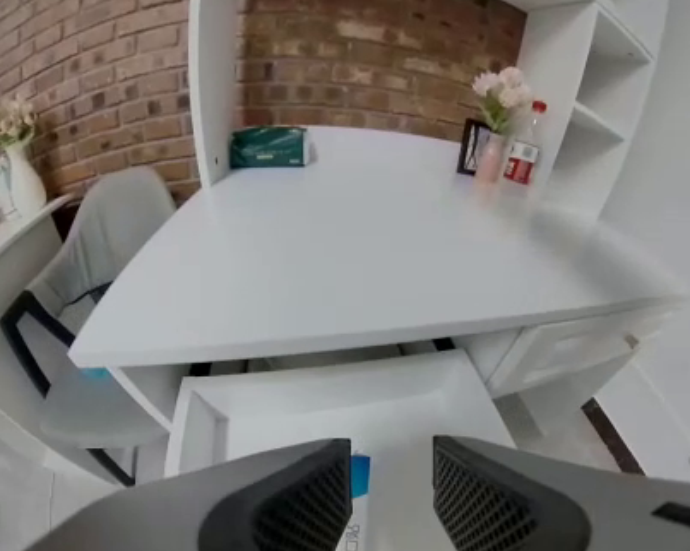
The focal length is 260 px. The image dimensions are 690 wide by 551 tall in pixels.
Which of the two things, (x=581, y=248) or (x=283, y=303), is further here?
(x=581, y=248)

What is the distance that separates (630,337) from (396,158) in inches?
26.42

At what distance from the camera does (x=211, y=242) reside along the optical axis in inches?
10.40

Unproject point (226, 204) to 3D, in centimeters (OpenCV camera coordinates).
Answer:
(-16.7, -10.1, 35.6)

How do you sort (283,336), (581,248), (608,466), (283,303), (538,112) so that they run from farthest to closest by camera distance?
(608,466) > (538,112) > (581,248) > (283,303) > (283,336)

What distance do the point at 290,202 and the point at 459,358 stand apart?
0.310m

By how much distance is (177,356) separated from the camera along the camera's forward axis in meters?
0.156

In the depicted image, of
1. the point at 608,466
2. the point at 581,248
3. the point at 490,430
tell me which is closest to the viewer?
the point at 490,430

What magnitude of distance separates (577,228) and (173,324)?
67.1 cm

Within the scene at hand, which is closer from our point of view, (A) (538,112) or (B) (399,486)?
(B) (399,486)

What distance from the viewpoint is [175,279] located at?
21.0 centimetres

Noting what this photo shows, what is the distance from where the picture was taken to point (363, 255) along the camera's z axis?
0.809 ft

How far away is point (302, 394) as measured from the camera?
0.281 metres

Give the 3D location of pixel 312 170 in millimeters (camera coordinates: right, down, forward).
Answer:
(-71, -220, 533)

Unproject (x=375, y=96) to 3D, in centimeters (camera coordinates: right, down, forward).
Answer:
(6.7, -48.8, 63.4)

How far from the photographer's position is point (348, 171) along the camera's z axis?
53.6cm

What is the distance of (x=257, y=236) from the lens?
0.274 meters

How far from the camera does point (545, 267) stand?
25.0 centimetres

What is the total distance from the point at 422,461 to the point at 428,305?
21.4cm

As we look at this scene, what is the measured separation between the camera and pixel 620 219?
0.656m

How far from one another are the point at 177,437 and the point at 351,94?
77.8 cm

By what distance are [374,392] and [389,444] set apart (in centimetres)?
6.8
